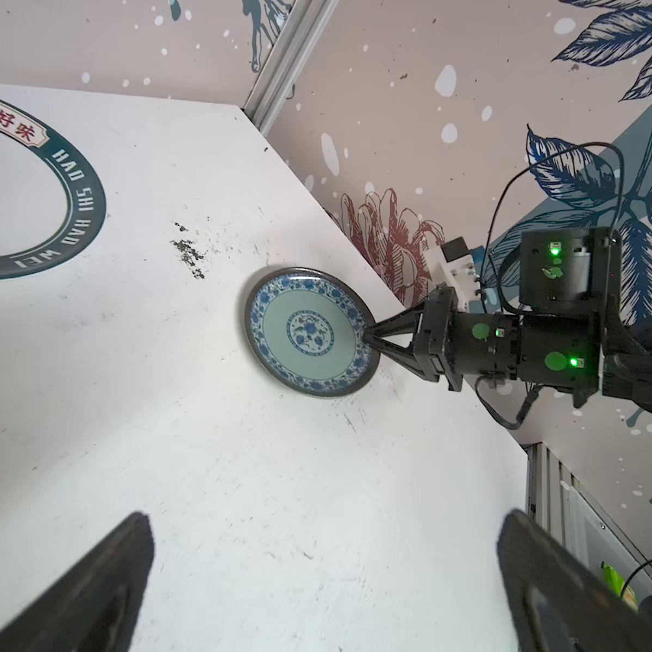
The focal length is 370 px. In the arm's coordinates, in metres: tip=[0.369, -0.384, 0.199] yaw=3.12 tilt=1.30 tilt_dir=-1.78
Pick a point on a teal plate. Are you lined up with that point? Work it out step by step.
Teal plate: pixel (308, 333)
Spot straight below the gripper: (132, 626)
Error right in the picture ≈ 0.102 m
Error up in the picture ≈ 0.246 m
Picture right, in the arm's axes = (cos(yaw), sin(yaw)) = (cos(3.12), sin(3.12)) = (-1.000, 0.022)
Picture up, in the arm's axes = (-sin(yaw), cos(yaw)) = (-0.022, -1.000)
Move = error right * picture right + error up * picture up = 0.102 * (-1.000, 0.022) + 0.246 * (-0.022, -1.000) = (-0.107, -0.244) m
New position = tip + move = (0.369, -0.384) + (-0.107, -0.244) = (0.262, -0.628) m
Length of the move = sqrt((-0.107)^2 + (-0.244)^2) = 0.266 m
Lined up (within 0.02 m)? 0.266 >= 0.02, so no
